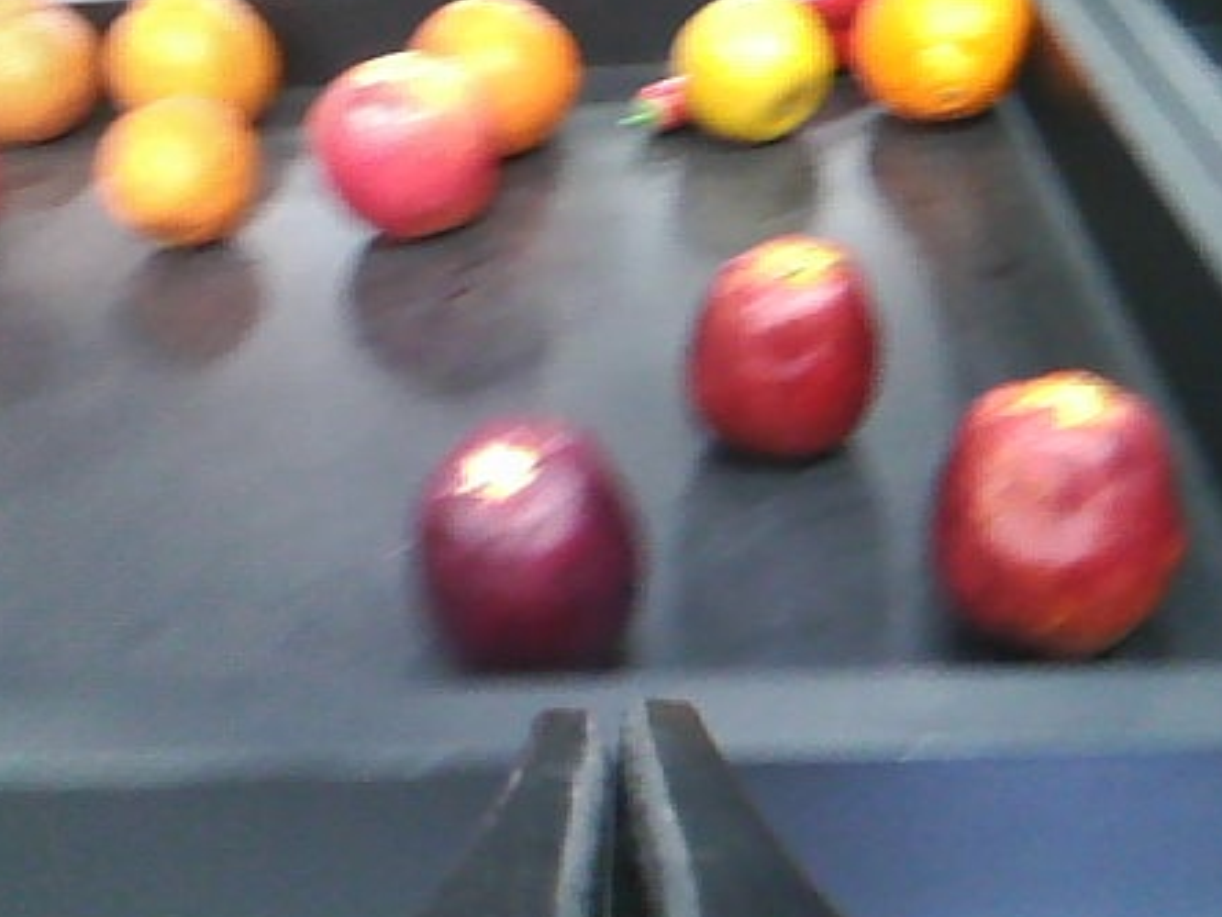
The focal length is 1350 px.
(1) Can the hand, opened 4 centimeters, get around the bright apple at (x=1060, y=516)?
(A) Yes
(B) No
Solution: B
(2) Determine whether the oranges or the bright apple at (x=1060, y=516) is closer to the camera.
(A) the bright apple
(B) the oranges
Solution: A
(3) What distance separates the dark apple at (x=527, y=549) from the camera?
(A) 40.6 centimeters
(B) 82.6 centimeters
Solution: A
